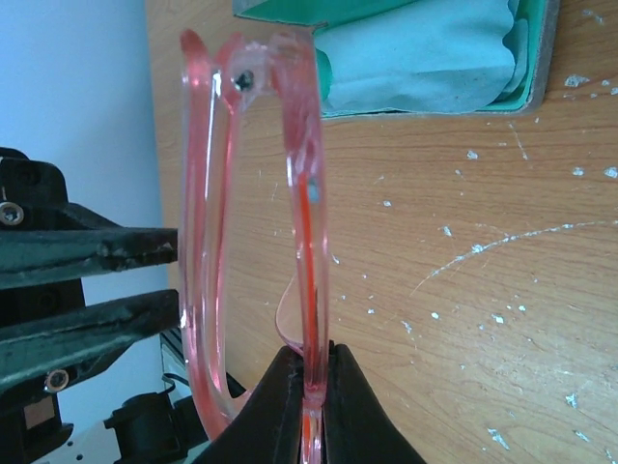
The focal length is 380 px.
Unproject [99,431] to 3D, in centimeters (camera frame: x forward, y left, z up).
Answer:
(41.2, 23.0, -22.2)

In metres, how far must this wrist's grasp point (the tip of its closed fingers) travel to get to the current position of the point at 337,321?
0.23

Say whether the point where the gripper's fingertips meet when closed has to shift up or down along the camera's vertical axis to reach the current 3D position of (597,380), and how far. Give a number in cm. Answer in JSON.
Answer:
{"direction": "down", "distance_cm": 3.7}

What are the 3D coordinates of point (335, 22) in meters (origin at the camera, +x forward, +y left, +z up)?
(0.252, -0.018, 0.139)

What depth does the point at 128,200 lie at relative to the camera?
27.51 inches

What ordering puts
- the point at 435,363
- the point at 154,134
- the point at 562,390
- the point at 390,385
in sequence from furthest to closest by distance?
the point at 154,134 → the point at 390,385 → the point at 435,363 → the point at 562,390

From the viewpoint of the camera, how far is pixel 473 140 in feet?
0.68

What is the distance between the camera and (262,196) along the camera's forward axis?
0.39 metres

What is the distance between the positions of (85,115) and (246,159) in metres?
0.41

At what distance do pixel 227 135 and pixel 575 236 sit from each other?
16.8 centimetres

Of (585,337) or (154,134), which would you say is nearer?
(585,337)

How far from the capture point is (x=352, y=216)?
289 mm

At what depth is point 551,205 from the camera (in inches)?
7.08

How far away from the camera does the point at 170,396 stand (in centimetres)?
52.1

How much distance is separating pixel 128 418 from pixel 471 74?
0.48 metres

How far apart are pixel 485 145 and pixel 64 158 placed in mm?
665

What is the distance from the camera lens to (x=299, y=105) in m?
0.08

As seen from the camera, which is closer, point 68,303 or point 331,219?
point 68,303

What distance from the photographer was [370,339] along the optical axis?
0.29 m

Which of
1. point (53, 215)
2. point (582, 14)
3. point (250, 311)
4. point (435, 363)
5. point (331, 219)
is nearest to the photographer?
point (53, 215)

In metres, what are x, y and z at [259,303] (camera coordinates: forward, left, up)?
(0.425, 0.055, -0.082)

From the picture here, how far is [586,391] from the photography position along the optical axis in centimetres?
17.8

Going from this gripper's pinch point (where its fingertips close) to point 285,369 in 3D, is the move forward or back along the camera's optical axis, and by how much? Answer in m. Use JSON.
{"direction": "back", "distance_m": 0.019}

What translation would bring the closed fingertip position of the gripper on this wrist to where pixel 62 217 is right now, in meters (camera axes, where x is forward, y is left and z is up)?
(0.021, 0.078, 0.037)

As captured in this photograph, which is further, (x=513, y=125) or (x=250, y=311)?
(x=250, y=311)

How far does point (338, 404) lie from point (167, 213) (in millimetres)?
632

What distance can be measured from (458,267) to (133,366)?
72.7cm
